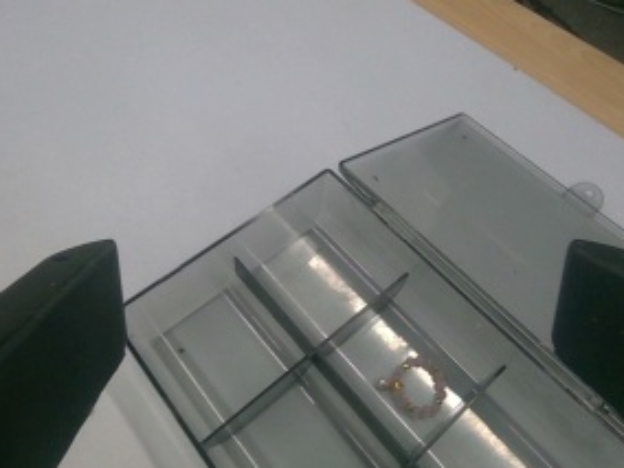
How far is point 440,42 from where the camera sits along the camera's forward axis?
1.201ft

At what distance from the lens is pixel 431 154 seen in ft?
1.005

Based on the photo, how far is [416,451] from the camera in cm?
20.2

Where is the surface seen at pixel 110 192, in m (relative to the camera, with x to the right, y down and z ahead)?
(-0.120, -0.025, 0.277)

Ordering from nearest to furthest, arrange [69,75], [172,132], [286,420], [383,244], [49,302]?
[49,302] < [286,420] < [383,244] < [172,132] < [69,75]

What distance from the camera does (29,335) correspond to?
0.060 meters

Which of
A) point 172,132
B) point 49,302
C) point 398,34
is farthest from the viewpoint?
point 398,34

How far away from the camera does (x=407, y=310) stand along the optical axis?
0.807 ft

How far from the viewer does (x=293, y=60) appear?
348 mm

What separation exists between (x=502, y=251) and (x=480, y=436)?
0.332 feet

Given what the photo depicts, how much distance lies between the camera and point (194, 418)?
8.49 inches

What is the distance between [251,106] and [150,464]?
22.2 centimetres

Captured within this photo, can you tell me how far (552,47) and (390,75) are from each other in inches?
5.90

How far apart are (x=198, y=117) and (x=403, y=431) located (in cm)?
22.4

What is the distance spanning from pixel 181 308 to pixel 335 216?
95 millimetres

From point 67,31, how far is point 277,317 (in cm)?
28.1

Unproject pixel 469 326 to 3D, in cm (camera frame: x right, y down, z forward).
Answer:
(7.1, 4.2, 22.0)

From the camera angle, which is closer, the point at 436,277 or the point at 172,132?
the point at 436,277

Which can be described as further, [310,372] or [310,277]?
[310,277]

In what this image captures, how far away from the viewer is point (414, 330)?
0.242m

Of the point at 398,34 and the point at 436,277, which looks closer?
the point at 436,277

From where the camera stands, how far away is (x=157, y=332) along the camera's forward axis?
9.14 inches

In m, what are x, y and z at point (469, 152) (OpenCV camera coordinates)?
(0.099, -0.052, 0.308)
